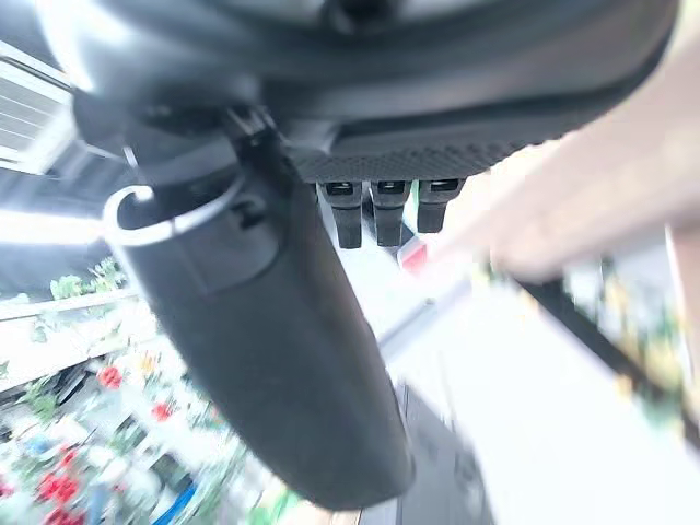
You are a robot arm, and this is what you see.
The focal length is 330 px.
is the spot at pixel 348,319 closer than 12 cm to the camera
A. No B. Yes
B

is the spot at pixel 361,176 closer than 3.9 cm to the camera
A. No B. Yes
A

is the spot at pixel 253,405 closer than 2.9 cm to the camera
A. Yes B. No
B

is the spot at pixel 273,442 closer than 14 cm to the camera
A. Yes B. No
A

is the spot at pixel 597,186 closer than 60 cm to the camera
A. No B. Yes
B

